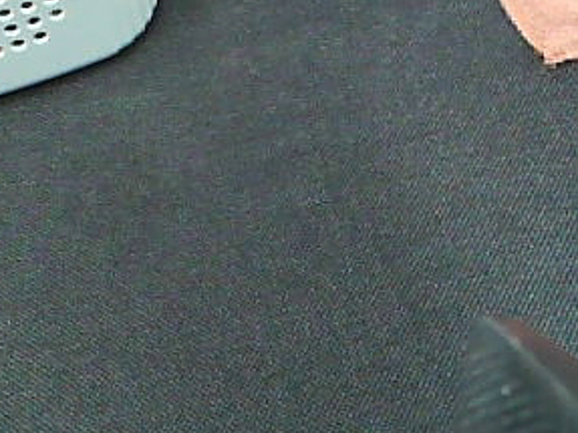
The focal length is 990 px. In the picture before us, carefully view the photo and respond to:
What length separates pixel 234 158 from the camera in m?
0.43

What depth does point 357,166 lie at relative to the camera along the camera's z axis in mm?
419

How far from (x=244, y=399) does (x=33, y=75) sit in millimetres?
178

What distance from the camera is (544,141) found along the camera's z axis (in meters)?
0.42

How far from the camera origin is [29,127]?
1.450ft

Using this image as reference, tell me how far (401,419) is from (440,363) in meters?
0.03

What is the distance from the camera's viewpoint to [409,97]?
1.429 feet

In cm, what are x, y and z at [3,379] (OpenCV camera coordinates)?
(-11.0, 6.3, 37.9)

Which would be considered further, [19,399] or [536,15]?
[536,15]

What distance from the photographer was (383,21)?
460mm

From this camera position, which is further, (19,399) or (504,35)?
(504,35)

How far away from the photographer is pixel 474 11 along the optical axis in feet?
1.50

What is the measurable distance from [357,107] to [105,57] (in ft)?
0.39

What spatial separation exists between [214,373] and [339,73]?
150mm

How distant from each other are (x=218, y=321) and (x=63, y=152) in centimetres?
11.0

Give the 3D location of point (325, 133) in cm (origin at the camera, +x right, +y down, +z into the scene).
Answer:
(1.6, -3.5, 42.8)

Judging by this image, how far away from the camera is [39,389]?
1.235 feet

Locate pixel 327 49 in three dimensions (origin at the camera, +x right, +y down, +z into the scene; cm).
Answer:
(1.8, -7.6, 45.3)

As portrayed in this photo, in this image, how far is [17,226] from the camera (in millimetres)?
415

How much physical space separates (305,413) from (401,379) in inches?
1.45
